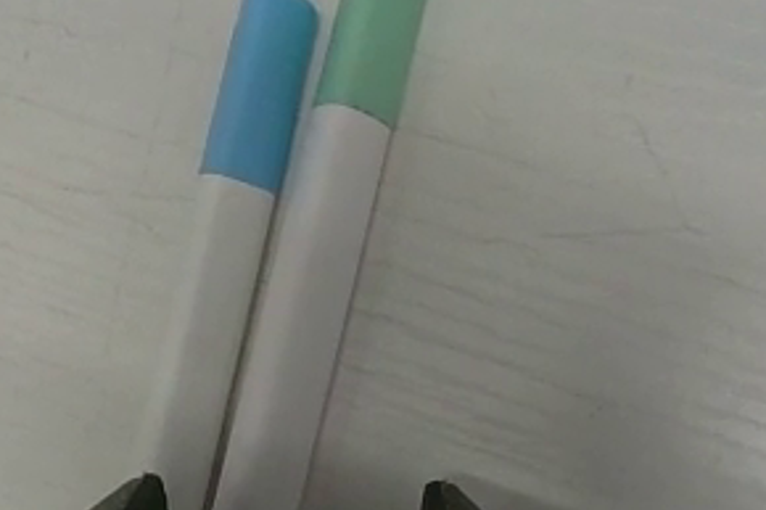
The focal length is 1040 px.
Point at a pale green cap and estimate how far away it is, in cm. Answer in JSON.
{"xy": [371, 48], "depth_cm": 15.6}
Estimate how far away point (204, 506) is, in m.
0.165
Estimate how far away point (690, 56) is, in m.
0.148
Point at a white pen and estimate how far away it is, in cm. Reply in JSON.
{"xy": [318, 244], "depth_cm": 15.9}
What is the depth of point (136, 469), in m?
0.165
